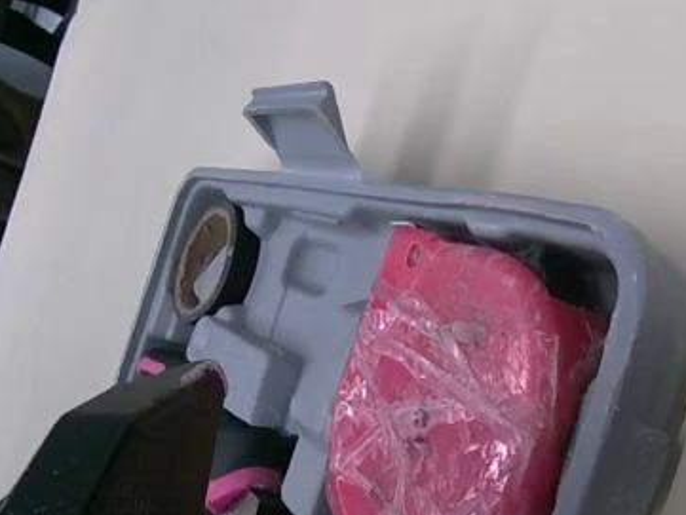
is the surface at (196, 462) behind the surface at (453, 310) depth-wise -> No
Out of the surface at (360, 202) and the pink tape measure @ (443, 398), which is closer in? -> The pink tape measure @ (443, 398)
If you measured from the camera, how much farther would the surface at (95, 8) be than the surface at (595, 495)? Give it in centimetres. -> 60.1 cm
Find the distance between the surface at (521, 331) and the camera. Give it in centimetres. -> 11.0 cm
